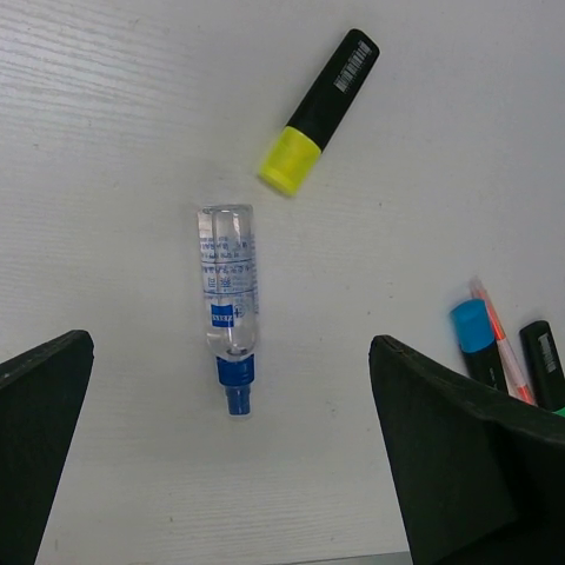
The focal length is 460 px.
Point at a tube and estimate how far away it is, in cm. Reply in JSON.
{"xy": [227, 294], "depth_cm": 25.8}
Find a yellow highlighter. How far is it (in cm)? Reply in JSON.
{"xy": [318, 113], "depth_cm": 26.8}
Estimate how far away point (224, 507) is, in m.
0.31
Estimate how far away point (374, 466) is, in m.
0.34
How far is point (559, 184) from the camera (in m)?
0.34
